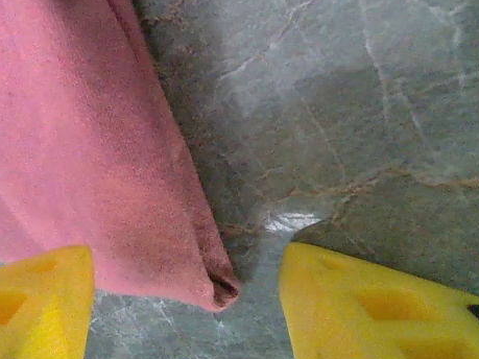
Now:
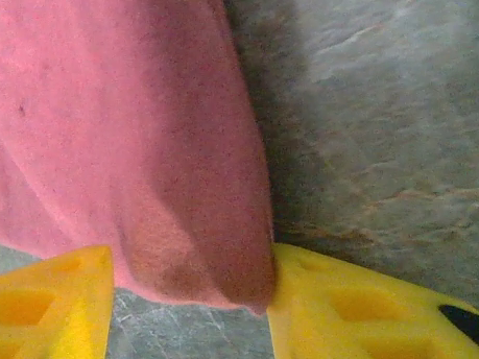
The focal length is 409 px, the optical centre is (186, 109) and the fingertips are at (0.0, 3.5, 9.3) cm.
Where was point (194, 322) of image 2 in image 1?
[150, 319]
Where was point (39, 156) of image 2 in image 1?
[10, 172]
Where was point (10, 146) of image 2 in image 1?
out of view
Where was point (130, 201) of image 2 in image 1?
[86, 208]
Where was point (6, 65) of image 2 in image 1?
out of view
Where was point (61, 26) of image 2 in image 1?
[19, 58]
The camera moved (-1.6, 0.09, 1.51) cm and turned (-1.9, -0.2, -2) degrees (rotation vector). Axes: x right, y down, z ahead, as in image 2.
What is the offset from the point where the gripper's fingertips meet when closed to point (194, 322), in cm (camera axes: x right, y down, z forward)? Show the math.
Same point in image 1: (150, 319)
Lens distortion: small
Corrected for the turn = (150, 319) rotated by (1.9, 0.2, 2) degrees = (145, 301)
Shift in x = 145 − 194 = -49 px
Pixels from centre = 145 − 186 = -41 px
Depth = (focal length × move right − pixels from centre × move ahead) / shift = (409 × (-1.6) − (-41) × 1.51) / (-49) = (-654.4 − (-61.91)) / (-49) = -592.49 / (-49) = 12.1 cm
Right of the camera = (x − centre x) × depth / focal length = (194 − 186) × 12.1 / 409 = 0.2 cm
Down from the camera = (y − centre y) × depth / focal length = (322 − 109) × 12.1 / 409 = 6.3 cm
Offset = (right, down, depth) − fingertips = (0.2, 6.3, 12.1) − (0.0, 3.5, 9.3) = (0.2, 2.8, 2.8) cm
Between the fingers? no
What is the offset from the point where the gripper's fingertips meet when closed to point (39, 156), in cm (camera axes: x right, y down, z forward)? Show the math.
Same point in image 1: (10, 172)
Lens distortion: small
Corrected for the turn = (10, 172) rotated by (1.9, 0.2, 2) degrees = (11, 152)
Shift in x = 11 − 39 = -28 px
Pixels from centre = 11 − 186 = -175 px
Depth = (focal length × move right − pixels from centre × move ahead) / shift = (409 × (-1.6) − (-175) × 1.51) / (-28) = (-654.4 − (-264.25)) / (-28) = -390.15 / (-28) = 13.9 cm
Right of the camera = (x − centre x) × depth / focal length = (39 − 186) × 13.9 / 409 = -5.0 cm
Down from the camera = (y − centre y) × depth / focal length = (156 − 109) × 13.9 / 409 = 1.6 cm
Offset = (right, down, depth) − fingertips = (-5.0, 1.6, 13.9) − (0.0, 3.5, 9.3) = (-5.0, -1.9, 4.6) cm
Between the fingers? no
